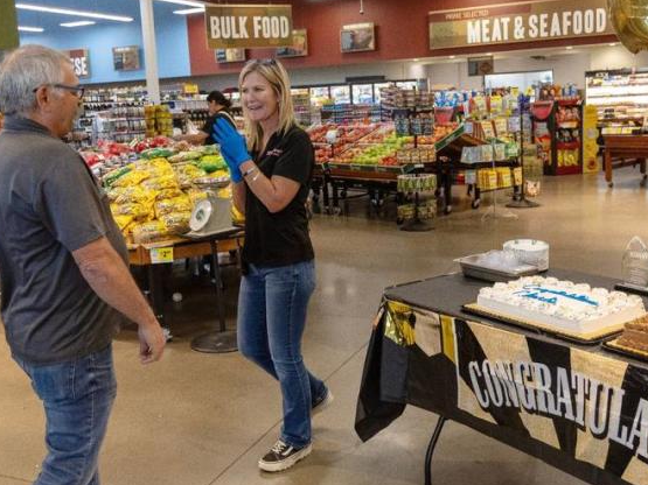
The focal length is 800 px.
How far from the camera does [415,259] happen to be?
7523mm

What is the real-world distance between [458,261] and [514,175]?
755 cm

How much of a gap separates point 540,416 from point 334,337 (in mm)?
2885

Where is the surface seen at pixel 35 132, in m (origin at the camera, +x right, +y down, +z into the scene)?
(-0.75, -0.29, 2.08)

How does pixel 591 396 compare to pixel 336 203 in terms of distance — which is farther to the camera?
pixel 336 203

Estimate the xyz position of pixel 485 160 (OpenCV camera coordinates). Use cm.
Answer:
(200, -102, 1004)

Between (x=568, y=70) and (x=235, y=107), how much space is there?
895 centimetres

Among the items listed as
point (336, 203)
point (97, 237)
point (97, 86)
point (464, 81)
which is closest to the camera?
point (97, 237)

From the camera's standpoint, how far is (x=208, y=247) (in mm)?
5335

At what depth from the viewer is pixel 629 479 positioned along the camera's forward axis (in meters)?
2.09

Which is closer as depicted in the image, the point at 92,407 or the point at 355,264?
the point at 92,407

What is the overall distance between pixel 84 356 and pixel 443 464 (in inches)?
65.6

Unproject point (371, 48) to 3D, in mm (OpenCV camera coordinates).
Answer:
(1152, -4695, 19588)

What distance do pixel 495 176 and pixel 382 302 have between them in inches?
294

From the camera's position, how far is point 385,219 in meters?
10.1

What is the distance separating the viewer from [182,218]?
5173 mm

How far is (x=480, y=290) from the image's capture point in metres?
2.72

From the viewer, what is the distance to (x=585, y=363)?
2155 millimetres

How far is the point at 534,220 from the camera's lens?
31.4 feet

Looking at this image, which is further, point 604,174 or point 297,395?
point 604,174

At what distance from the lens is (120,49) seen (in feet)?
77.0

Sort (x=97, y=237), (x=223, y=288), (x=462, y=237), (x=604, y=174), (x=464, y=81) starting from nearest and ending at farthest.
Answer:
1. (x=97, y=237)
2. (x=223, y=288)
3. (x=462, y=237)
4. (x=604, y=174)
5. (x=464, y=81)

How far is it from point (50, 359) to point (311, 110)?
1748cm
